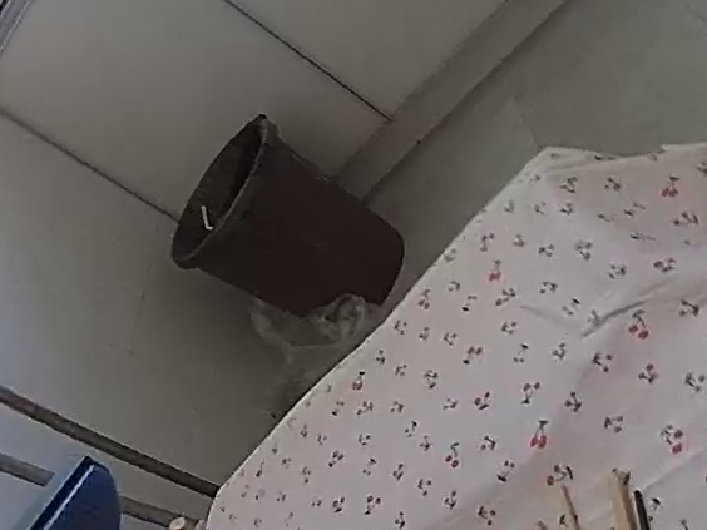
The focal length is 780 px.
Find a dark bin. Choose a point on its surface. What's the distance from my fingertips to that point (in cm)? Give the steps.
Where the fingertips would meet: at (437, 460), depth ≈ 12.9 cm
Dark bin: at (267, 219), depth ≈ 107.9 cm
Forward = object depth − fingertip depth = 107.9 − 12.9 = 95.0 cm
Right of the fingertips ≈ -23.3 cm
Down from the fingertips ≈ -7.6 cm
Straight-line distance = √(forward² + right² + down²) = √(95.0² + (-23.3)² + (-7.6)²) = 98.1 cm
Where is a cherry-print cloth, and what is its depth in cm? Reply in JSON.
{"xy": [622, 316], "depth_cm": 45.3}
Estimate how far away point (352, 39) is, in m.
1.214
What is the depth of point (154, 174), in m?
1.313
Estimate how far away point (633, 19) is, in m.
1.094
